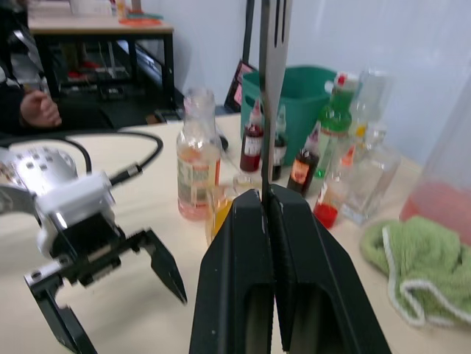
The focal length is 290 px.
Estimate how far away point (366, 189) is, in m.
0.444
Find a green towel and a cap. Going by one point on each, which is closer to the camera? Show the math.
Green towel: pixel (424, 258), depth ≈ 35.7 cm
Cap: pixel (346, 81), depth ≈ 46.7 cm
Comparison: 35.7 < 46.7
Closer to the camera: green towel
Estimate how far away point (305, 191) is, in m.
0.492
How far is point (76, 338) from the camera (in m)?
0.189
